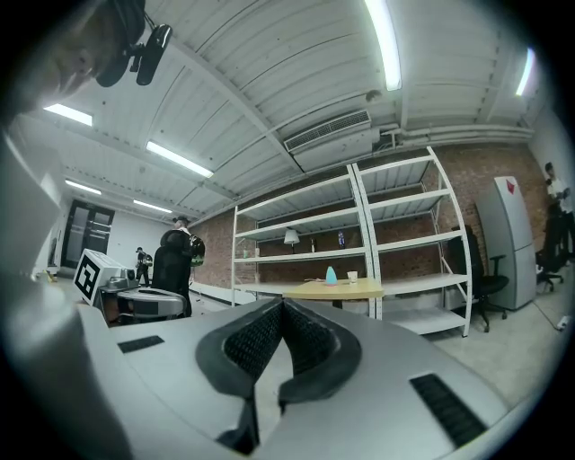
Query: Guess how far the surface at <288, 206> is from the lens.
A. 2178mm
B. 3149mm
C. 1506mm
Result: A.
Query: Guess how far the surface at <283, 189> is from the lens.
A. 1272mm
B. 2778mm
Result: B.
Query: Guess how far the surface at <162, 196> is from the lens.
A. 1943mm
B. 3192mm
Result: B.
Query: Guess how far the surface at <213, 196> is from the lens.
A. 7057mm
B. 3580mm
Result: B.
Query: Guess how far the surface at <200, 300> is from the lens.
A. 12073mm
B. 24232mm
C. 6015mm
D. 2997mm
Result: D.
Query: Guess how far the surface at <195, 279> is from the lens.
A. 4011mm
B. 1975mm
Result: A.
